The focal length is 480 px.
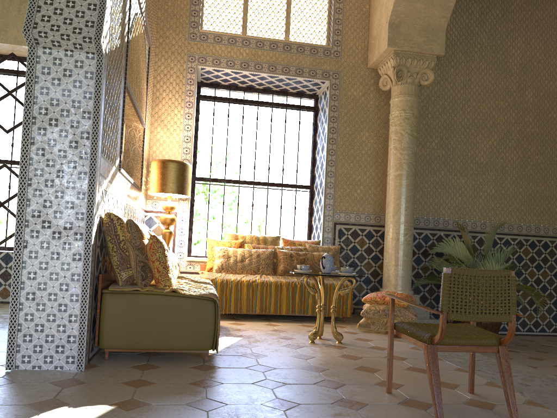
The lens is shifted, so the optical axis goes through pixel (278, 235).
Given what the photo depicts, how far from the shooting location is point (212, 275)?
344 inches

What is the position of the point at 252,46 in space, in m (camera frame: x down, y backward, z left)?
(-3.96, -10.08, 0.54)

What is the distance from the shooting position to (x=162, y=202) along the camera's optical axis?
9700 mm

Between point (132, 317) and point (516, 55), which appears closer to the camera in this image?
point (132, 317)

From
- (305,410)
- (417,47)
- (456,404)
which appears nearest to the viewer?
(305,410)

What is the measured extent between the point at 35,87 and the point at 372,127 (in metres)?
7.39

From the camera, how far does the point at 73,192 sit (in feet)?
15.3

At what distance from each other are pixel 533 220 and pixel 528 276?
1.30 metres

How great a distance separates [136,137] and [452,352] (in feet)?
20.2

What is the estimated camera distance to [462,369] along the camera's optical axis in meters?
5.59

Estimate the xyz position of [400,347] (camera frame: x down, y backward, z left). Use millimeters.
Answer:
(1570, -6781, -1712)

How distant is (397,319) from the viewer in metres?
8.00

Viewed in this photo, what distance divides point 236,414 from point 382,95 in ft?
28.1

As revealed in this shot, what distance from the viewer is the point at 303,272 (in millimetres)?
6679

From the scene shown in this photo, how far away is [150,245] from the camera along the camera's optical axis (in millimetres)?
5278

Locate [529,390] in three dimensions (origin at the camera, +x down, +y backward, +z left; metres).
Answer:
(1.55, -4.83, -2.52)

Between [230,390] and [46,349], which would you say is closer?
[230,390]

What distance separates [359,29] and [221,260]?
19.4 ft

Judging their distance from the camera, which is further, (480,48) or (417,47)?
(480,48)

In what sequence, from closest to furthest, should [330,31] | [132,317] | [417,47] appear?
[132,317]
[417,47]
[330,31]

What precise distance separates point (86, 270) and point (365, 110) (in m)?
7.57

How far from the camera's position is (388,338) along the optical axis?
4505mm

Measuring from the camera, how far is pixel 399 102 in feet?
31.9
